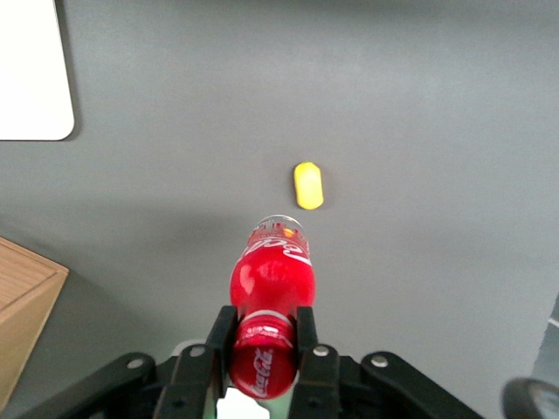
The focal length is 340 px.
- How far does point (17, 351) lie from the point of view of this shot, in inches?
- Around 23 inches.
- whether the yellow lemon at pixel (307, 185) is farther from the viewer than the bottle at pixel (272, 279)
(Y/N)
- Y.
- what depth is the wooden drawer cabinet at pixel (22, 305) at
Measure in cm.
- Its depth is about 51 centimeters.
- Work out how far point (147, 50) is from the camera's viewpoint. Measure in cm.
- Maybe 53 centimeters.
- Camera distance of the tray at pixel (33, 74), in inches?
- About 21 inches.
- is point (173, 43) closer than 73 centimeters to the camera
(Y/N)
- Y.
